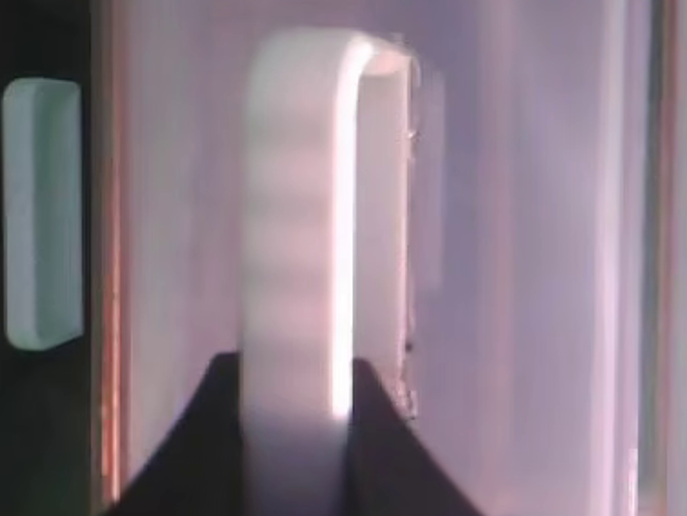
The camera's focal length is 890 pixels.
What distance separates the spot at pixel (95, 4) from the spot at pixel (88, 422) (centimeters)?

about 15.9 cm

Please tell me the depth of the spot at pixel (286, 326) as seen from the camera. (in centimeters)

about 9.4 cm

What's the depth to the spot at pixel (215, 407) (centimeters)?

about 10.0 cm

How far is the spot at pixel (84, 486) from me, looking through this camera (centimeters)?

about 35.0 cm

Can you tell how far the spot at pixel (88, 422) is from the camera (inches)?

about 13.6 in

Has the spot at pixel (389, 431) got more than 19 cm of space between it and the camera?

no

